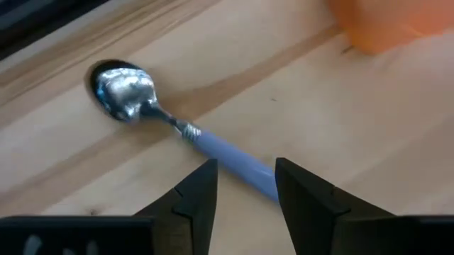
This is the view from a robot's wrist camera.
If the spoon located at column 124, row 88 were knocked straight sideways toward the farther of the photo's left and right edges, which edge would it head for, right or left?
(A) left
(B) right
B
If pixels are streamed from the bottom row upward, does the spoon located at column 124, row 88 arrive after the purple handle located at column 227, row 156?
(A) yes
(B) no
A
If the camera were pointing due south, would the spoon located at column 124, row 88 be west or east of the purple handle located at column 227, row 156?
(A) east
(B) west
A
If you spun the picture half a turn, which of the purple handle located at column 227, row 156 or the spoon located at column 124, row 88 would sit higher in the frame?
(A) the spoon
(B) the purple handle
B
